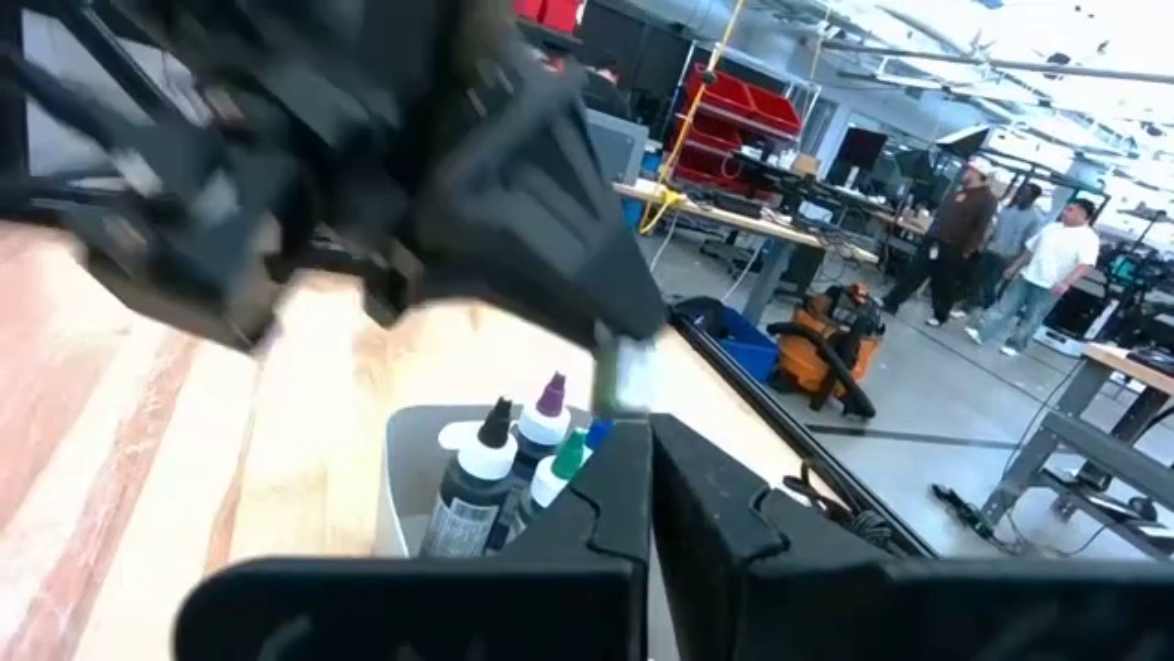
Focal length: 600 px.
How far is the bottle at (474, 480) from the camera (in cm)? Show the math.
Actual size ≈ 3.4 cm
Endpoints: (447, 472), (509, 492)
Size in the image = √((509 − 447)² + (492 − 472)²) = 65 px
Depth = focal length × actual size ÷ size in the image = 600 × 3.4 ÷ 65 = 31.4 cm
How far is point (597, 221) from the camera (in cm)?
16.7
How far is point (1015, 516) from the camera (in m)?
2.42
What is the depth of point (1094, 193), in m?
4.47
